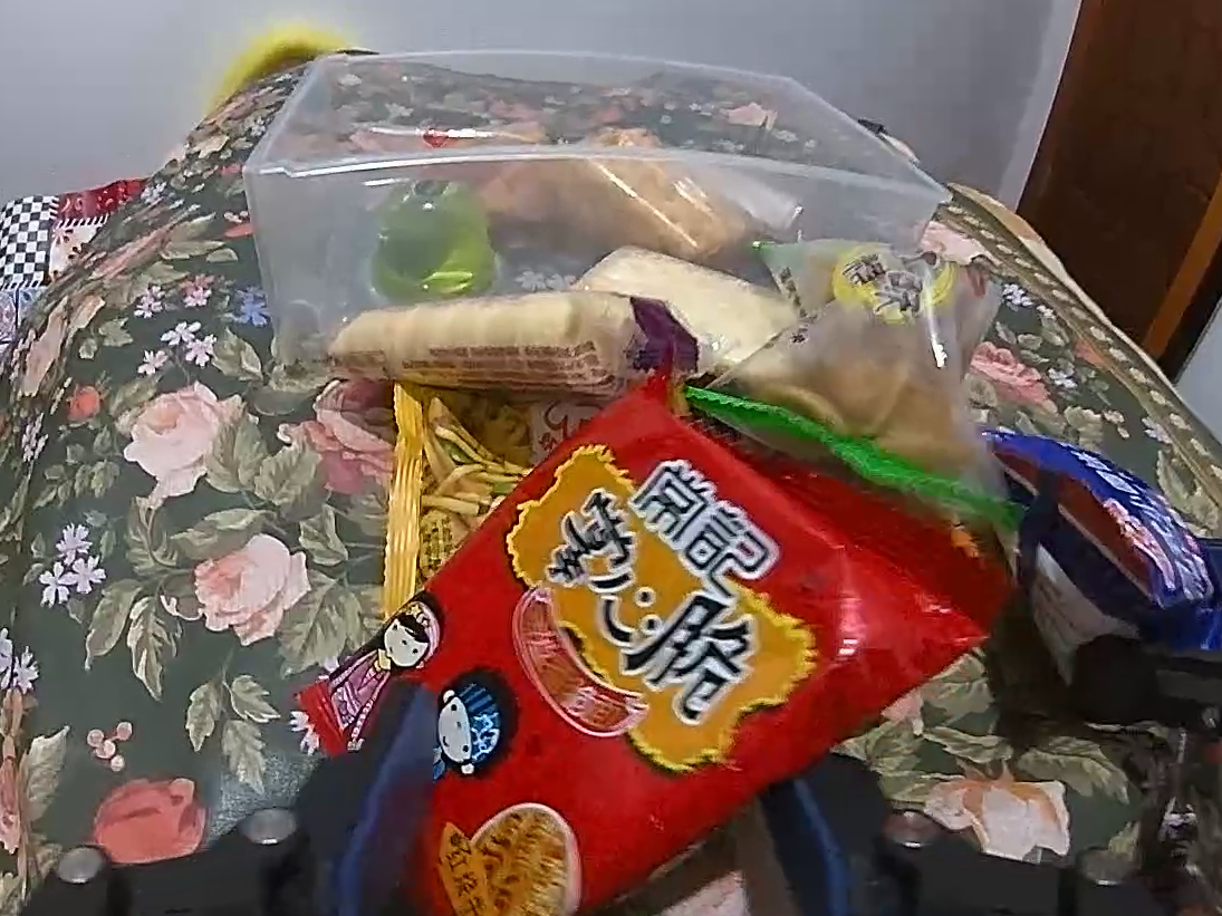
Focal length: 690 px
If the arm on the image's right takes whichever of the two is further right, which does it take, the green jelly cup or the red snack packet seen at 651,659? Answer: the red snack packet
If the green jelly cup were picked up and set down right beside the red snack packet seen at 651,659, would it have moved mostly toward the camera or away from the camera? Answer: toward the camera
Would a coin placed midway between the green jelly cup and the red snack packet seen at 651,659 be on the left of the red snack packet seen at 651,659 in the photo? Answer: yes
Moving your eyes upward from the bottom of the picture, which do you hit first: the long wrapped biscuit roll or the red snack packet seen at 651,659? Answer: the red snack packet
